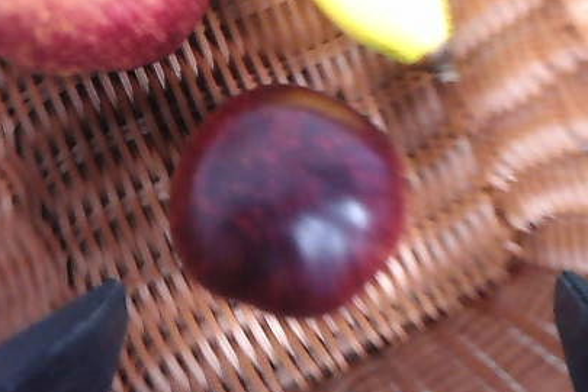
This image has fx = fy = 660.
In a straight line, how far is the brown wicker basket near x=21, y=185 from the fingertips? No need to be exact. That's about 12 centimeters.
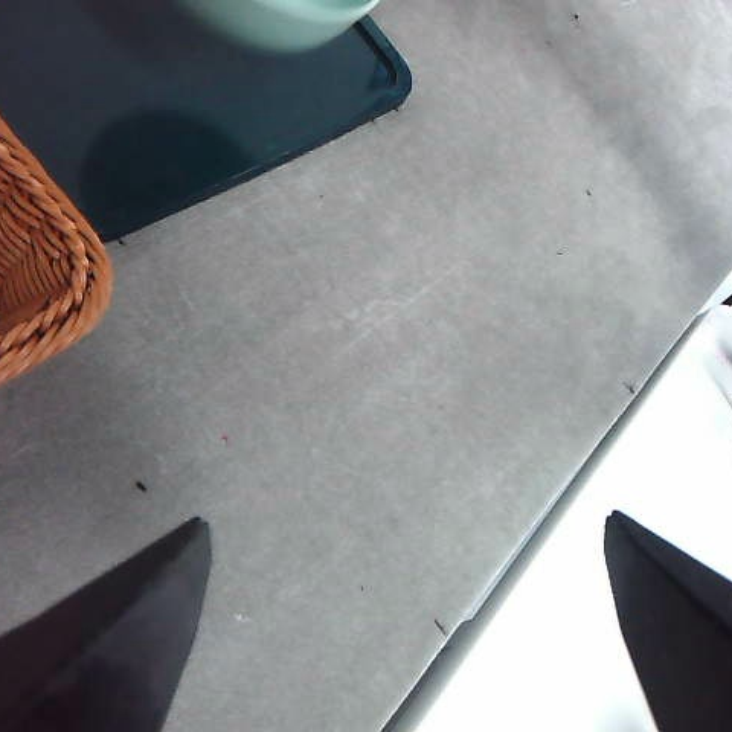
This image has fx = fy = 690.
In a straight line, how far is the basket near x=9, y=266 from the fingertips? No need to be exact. That's about 24 centimeters.
